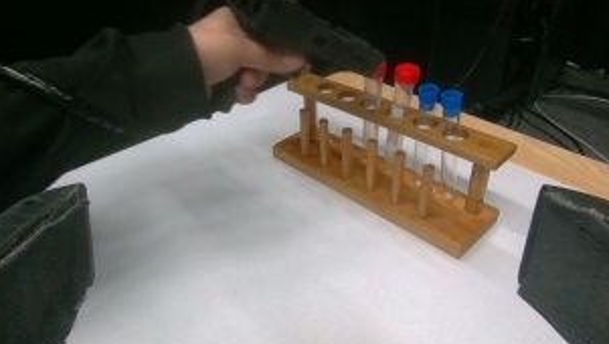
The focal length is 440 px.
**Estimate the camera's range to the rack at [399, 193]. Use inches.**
Approximately 16.6 inches.

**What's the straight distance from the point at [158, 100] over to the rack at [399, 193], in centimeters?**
I get 23.3 centimeters.

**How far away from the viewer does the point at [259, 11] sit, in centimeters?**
The depth is 32.3 centimeters.

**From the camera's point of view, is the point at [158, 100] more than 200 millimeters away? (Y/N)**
Y

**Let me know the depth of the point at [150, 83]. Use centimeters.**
Looks like 31.6 centimeters.

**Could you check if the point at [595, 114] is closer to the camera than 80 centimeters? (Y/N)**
N

